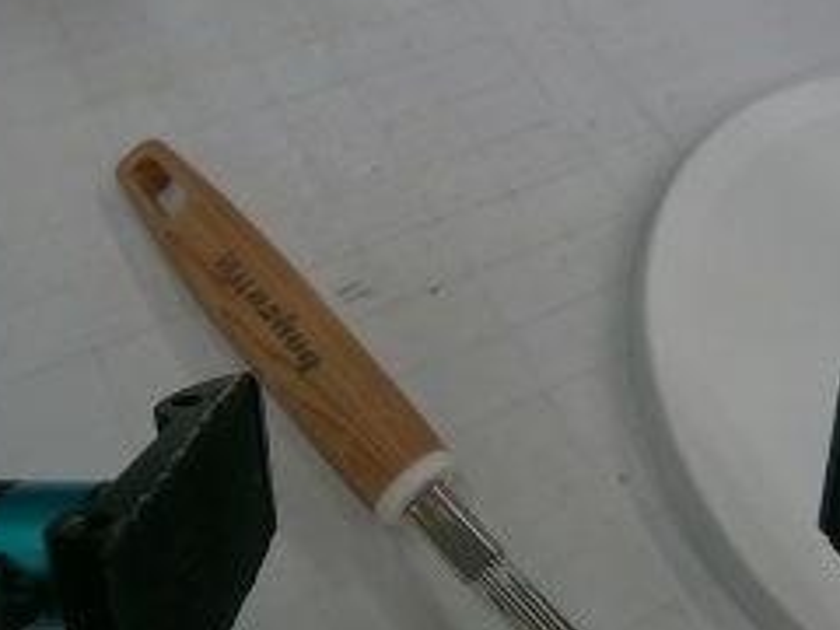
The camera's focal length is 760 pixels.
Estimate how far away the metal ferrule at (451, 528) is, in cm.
15.4
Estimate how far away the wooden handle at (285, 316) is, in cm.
16.8
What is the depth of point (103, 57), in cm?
22.5
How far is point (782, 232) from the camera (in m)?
0.20
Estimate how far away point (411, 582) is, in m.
0.16
